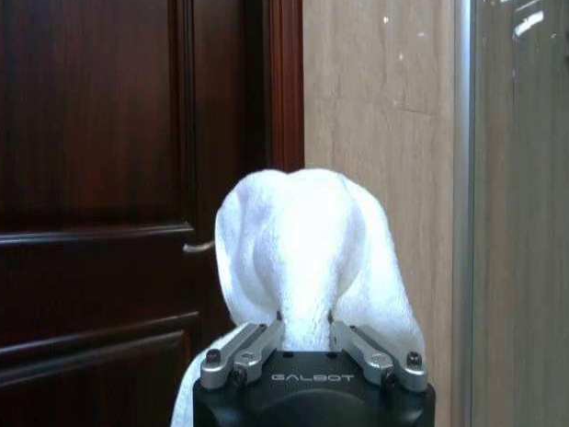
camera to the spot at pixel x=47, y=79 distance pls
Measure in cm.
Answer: Roughly 50.5 cm from the viewpoint.
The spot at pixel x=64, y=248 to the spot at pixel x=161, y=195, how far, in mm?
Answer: About 173 mm.
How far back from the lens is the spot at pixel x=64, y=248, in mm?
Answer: The spot at pixel x=64, y=248 sits about 524 mm away.
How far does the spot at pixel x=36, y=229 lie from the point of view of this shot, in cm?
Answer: The camera is 50.6 cm from the spot at pixel x=36, y=229.
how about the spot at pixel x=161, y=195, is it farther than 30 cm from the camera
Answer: yep
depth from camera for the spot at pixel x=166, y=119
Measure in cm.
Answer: That's 58.5 cm.
